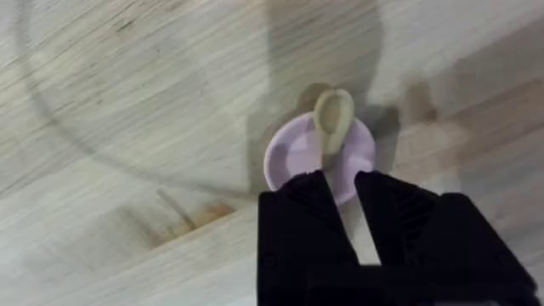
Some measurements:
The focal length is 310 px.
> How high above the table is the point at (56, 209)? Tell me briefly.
It's 0.0 cm up.
